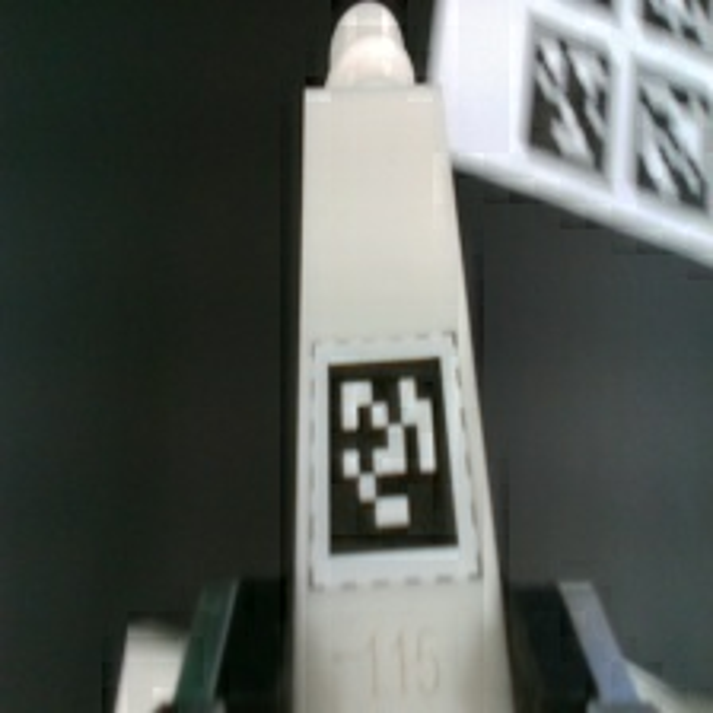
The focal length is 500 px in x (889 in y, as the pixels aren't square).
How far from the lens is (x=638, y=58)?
27.7 centimetres

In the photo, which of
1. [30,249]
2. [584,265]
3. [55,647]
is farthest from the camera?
[584,265]

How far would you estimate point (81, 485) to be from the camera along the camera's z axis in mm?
208

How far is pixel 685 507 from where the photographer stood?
9.39 inches

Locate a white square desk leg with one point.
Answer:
(389, 351)

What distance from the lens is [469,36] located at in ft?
0.88

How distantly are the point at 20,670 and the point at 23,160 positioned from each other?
4.88 inches

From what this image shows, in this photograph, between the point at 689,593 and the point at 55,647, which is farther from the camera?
the point at 689,593

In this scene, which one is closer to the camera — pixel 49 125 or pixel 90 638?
pixel 90 638

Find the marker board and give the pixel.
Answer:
[590,97]

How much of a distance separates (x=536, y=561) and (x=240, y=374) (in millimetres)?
141

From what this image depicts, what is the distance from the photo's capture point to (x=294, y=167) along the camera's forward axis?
9.53 inches

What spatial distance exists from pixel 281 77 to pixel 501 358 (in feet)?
0.43

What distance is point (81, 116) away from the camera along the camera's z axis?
234 mm

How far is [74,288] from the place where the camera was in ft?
0.72

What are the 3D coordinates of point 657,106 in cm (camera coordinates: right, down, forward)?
(16.0, -7.5, 27.4)

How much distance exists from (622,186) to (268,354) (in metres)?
0.19

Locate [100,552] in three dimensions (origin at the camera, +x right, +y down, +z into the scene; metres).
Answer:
(-0.106, 0.046, 0.205)

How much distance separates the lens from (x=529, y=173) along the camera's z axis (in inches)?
10.15
